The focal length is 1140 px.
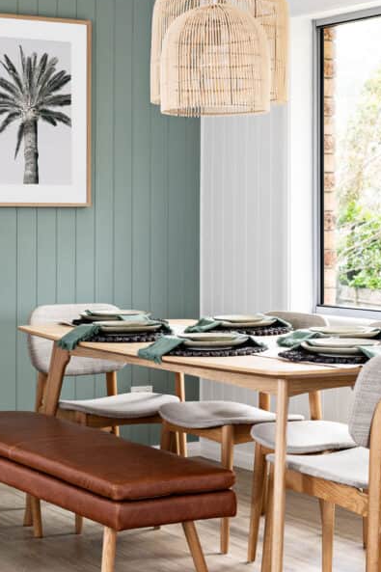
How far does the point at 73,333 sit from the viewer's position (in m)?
4.12

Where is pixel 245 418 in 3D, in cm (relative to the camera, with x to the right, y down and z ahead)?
(20, 49, 426)

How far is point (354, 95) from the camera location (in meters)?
5.34

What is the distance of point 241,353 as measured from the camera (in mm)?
3745

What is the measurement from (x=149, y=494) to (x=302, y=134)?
266 centimetres

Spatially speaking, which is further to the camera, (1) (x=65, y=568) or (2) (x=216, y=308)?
(2) (x=216, y=308)

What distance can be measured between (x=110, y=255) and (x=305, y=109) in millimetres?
1228

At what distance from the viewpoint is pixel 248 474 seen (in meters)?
5.64

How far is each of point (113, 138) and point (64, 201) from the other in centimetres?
44

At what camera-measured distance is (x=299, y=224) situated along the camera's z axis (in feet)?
18.1

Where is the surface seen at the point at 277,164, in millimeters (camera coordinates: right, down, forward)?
(428, -598, 5576)

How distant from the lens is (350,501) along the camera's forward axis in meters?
3.30

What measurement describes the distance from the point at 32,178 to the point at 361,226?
1.60m

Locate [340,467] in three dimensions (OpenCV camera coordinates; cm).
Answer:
(45, 54, 341)

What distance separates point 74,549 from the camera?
4288mm

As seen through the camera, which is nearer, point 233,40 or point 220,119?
point 233,40

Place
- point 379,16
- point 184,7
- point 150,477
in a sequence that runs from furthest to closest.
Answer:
point 379,16 > point 184,7 > point 150,477

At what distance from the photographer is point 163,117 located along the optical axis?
590cm

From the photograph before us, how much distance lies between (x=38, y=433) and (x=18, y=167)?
1831 millimetres

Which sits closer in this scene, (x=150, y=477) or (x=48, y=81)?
(x=150, y=477)

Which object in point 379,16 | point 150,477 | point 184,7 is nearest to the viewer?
point 150,477

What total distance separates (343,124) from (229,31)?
6.11 feet

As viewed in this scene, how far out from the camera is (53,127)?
5.55 metres
